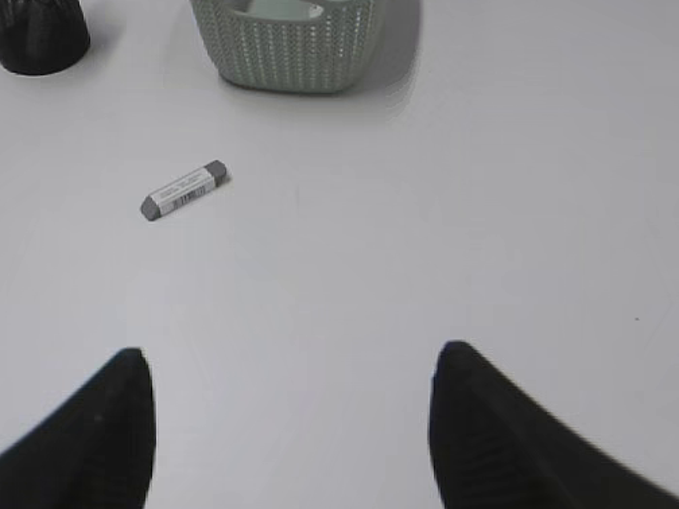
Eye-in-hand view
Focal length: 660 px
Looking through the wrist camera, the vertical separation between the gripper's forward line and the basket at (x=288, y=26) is 2.9 centimetres up.
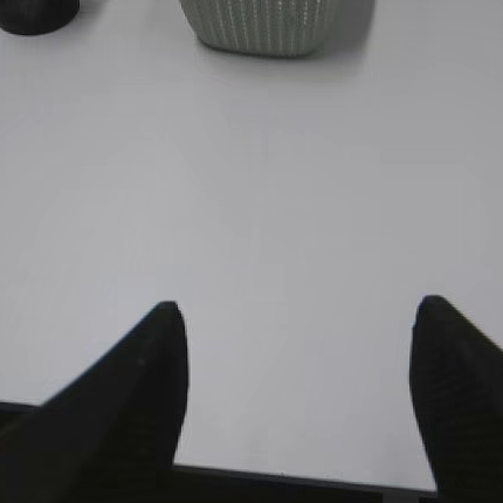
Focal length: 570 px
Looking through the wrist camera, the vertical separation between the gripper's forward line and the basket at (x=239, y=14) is 3.4 centimetres up.
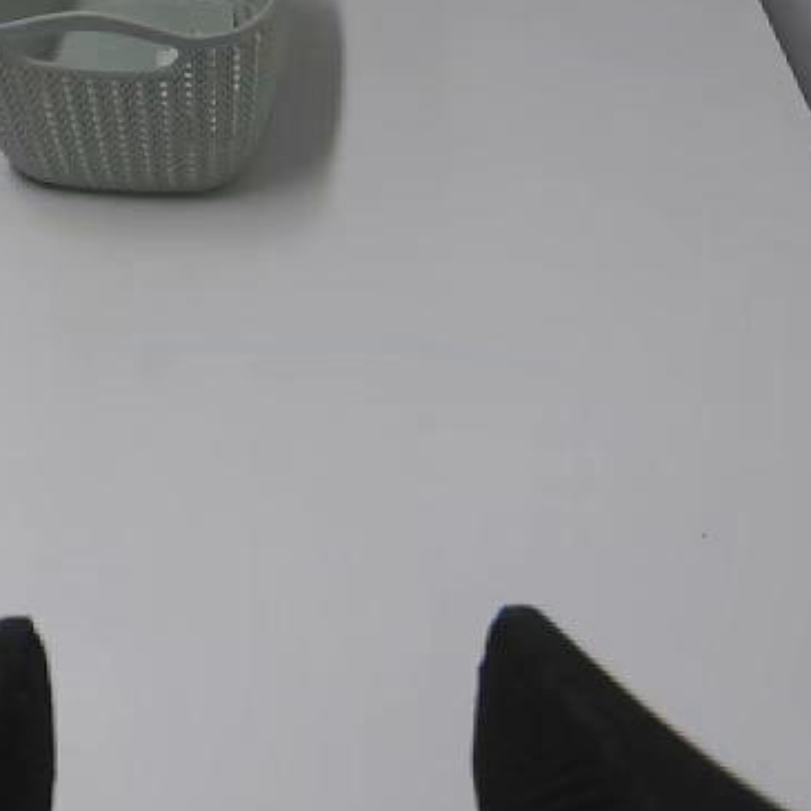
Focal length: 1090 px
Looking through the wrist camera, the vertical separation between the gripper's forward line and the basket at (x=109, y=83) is 3.1 centimetres up.
